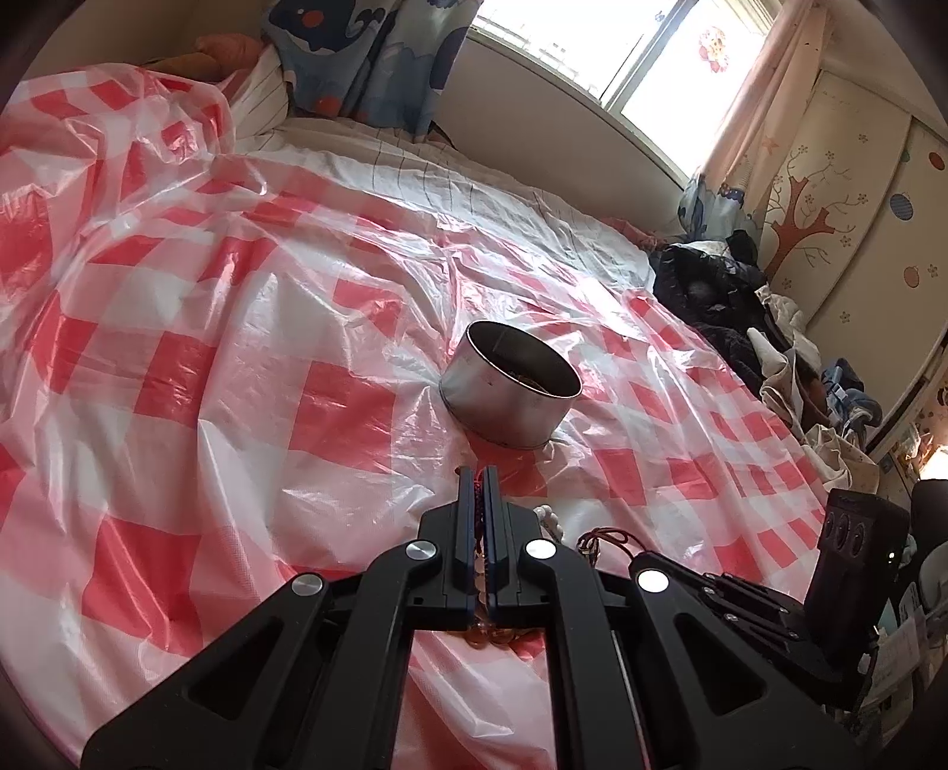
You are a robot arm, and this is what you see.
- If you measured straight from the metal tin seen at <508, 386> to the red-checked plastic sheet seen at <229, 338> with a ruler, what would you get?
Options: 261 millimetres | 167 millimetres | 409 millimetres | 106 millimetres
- 167 millimetres
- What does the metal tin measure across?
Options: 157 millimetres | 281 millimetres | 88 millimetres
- 88 millimetres
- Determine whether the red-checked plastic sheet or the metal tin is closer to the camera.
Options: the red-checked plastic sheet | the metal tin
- the red-checked plastic sheet
